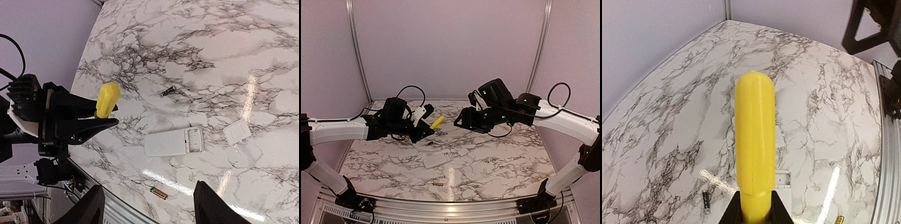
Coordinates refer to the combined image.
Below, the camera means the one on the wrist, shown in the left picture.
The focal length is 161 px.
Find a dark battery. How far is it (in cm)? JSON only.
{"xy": [168, 90], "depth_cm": 36.2}
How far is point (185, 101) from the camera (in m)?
0.343
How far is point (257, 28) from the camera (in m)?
0.265
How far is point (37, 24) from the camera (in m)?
0.490
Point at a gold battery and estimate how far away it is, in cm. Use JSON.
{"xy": [158, 192], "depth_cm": 33.2}
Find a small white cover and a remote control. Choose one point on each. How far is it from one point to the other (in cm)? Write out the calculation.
Small white cover: at (237, 131), depth: about 26.9 cm
Remote control: at (173, 142), depth: about 32.4 cm
Offset across the image: about 12.0 cm
Depth offset = 32.4 - 26.9 = 5.5 cm
Distance = sqrt(offset across the image^2 + depth offset^2) = sqrt(12.0^2 + 5.5^2) = 13.2 cm
